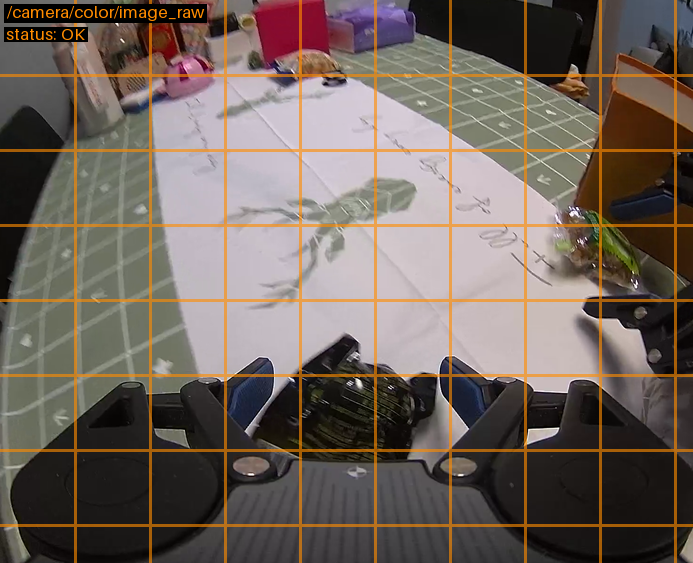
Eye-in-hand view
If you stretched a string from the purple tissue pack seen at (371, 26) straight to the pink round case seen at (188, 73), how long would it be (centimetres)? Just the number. 33
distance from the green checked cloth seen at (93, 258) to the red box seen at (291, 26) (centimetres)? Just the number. 48
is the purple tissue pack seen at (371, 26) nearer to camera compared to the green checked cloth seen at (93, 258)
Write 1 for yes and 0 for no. 0
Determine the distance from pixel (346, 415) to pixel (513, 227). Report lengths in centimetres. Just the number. 19
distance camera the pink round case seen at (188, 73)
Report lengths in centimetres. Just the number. 48
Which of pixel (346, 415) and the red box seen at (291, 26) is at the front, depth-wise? pixel (346, 415)
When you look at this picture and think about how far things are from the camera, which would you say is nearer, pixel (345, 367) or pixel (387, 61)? pixel (345, 367)
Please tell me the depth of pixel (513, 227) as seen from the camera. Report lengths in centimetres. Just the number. 25
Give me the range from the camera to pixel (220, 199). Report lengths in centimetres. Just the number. 30
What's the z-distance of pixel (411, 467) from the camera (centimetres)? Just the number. 6
